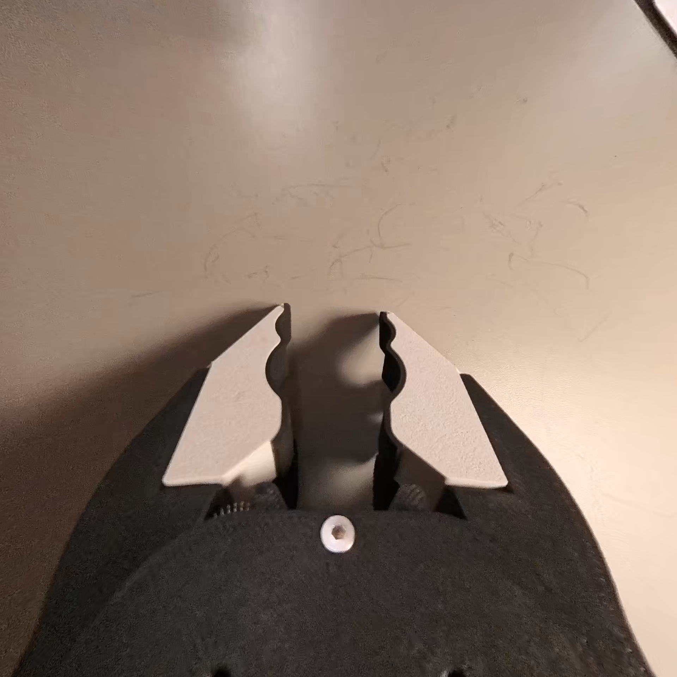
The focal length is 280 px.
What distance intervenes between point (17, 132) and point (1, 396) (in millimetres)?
154

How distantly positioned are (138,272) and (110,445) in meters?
0.087

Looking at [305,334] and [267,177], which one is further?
[267,177]

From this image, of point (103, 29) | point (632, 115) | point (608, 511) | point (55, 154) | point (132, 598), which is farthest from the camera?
point (632, 115)

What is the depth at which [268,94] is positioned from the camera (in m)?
0.188

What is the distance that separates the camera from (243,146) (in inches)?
6.96

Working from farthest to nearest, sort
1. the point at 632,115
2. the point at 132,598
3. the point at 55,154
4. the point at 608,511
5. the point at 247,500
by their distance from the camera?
the point at 632,115
the point at 55,154
the point at 608,511
the point at 247,500
the point at 132,598

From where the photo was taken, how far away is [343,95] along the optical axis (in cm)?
19.4

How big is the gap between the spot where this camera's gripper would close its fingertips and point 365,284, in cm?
2.5

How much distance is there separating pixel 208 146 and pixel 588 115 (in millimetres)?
269

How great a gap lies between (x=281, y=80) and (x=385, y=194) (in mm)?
109

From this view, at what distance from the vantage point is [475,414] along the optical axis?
8.0 cm

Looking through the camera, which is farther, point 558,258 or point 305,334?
point 558,258

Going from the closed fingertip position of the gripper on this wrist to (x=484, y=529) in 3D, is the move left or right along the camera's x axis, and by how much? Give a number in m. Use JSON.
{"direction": "right", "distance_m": 0.030}

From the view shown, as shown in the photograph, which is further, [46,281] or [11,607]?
[46,281]

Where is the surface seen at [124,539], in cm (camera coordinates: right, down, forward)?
(-4.0, 3.7, 5.2)

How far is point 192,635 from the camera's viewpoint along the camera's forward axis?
0.040m

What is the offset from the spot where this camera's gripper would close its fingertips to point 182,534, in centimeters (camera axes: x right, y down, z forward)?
(-2.8, 5.0, -10.0)

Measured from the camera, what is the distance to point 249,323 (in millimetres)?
151

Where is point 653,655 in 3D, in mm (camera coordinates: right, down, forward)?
(143, 143, 128)

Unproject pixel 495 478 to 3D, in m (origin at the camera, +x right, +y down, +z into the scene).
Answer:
(0.036, 0.032, 0.064)

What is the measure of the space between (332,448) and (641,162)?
288mm

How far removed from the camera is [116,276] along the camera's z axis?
0.493 feet

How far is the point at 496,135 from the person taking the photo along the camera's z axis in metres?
0.196

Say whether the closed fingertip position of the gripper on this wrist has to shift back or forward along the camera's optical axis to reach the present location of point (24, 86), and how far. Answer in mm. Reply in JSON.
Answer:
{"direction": "forward", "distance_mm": 20}

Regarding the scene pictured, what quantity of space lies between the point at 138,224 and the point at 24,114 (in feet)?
0.337

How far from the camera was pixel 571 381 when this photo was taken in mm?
158
